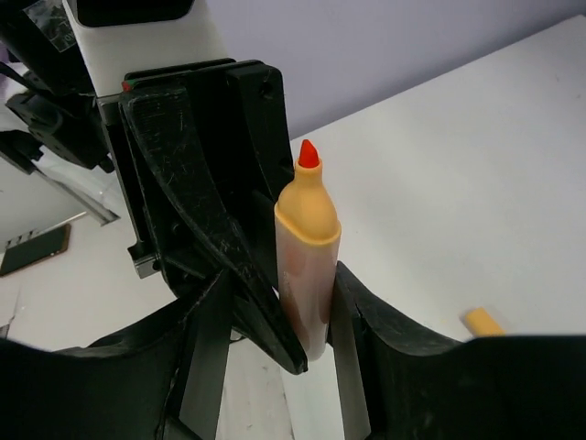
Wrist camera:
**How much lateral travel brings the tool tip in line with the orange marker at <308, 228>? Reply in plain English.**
Roughly 0.9 centimeters right for the orange marker at <308, 228>.

